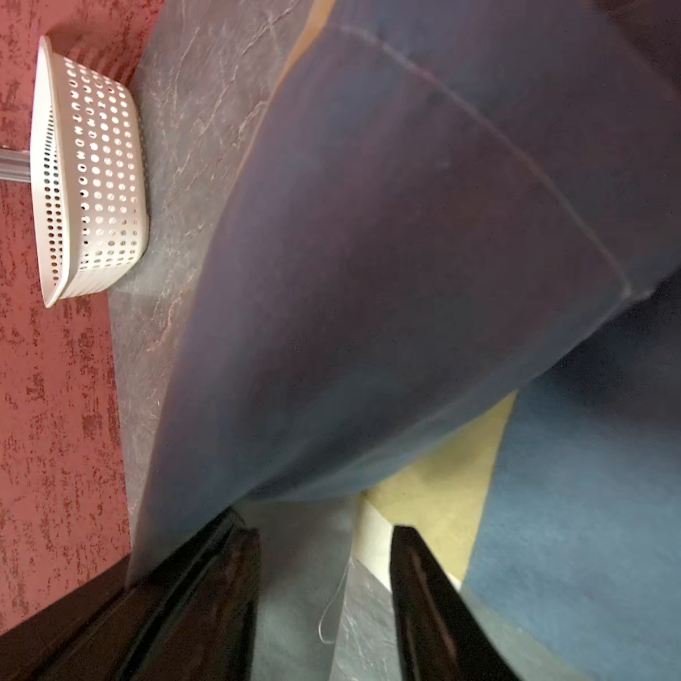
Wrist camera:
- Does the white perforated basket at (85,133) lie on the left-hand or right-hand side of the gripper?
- Left!
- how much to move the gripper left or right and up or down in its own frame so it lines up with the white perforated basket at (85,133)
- Left 241 millimetres, up 86 millimetres
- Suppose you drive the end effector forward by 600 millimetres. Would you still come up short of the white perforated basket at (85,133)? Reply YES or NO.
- NO
